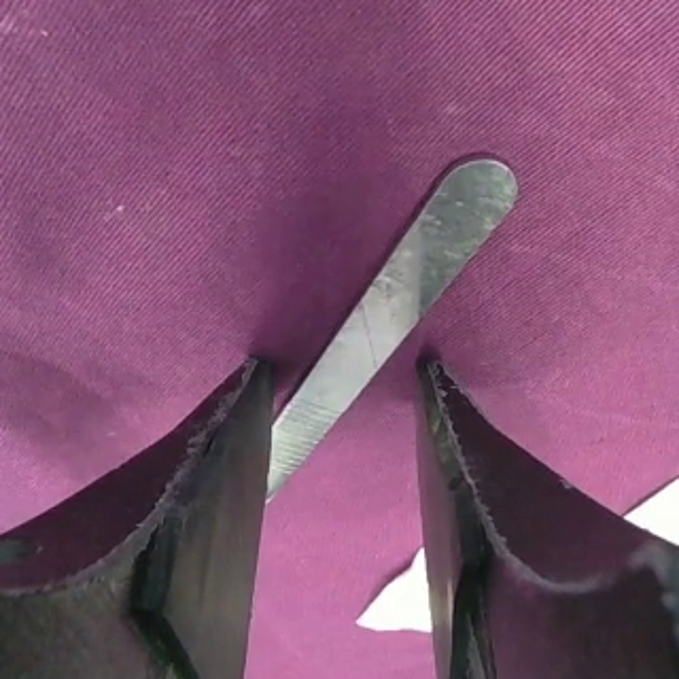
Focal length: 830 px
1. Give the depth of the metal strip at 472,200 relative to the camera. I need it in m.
approximately 0.119 m
